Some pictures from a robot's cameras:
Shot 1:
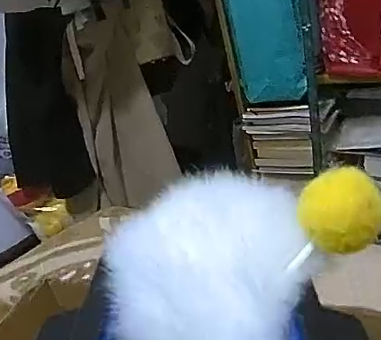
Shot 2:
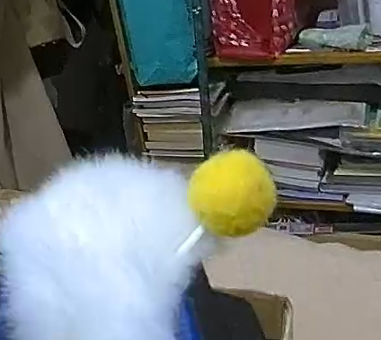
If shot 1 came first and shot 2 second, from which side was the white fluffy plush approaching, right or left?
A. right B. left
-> A
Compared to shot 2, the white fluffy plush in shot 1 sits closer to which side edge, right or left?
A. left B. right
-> B
